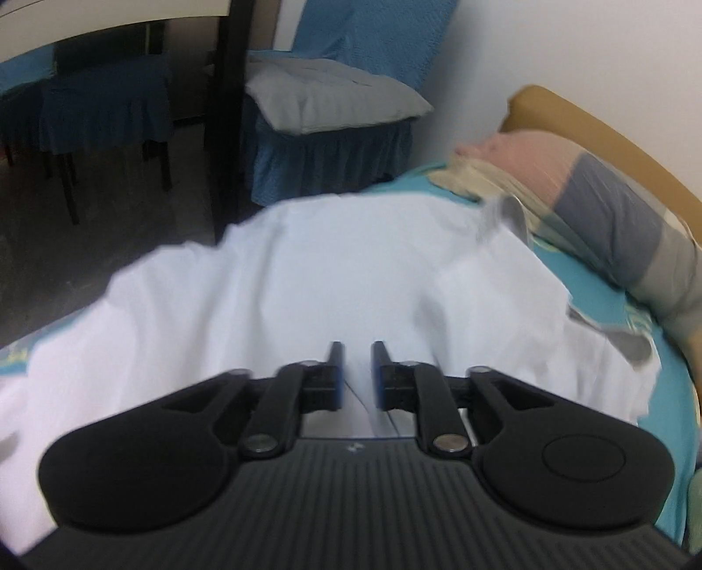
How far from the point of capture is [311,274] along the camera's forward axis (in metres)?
0.240

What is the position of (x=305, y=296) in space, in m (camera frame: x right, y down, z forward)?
(-0.034, 0.020, 0.223)

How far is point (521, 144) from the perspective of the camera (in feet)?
1.344

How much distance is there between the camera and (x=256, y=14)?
1.136 m

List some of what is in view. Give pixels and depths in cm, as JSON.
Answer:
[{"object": "grey collar", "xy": [509, 215], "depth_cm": 27.0}, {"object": "striped pillow", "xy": [614, 197], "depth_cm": 33.2}, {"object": "shirt", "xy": [329, 285], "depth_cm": 23.5}]

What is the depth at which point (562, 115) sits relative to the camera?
1.830 feet

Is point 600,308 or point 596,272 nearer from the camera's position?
point 600,308

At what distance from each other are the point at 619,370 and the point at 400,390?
8.73 inches

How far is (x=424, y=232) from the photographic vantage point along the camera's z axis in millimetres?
292

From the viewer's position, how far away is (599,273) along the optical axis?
352mm

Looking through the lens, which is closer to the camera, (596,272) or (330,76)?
(596,272)

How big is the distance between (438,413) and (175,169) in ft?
4.108

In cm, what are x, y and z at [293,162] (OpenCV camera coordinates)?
(-12.7, -21.9, 64.4)

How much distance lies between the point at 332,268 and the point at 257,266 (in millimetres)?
57

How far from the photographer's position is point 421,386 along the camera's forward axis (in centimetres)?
7.9

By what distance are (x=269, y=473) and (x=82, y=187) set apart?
1.325m

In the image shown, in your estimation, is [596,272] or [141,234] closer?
[596,272]

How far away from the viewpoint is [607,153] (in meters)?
0.504
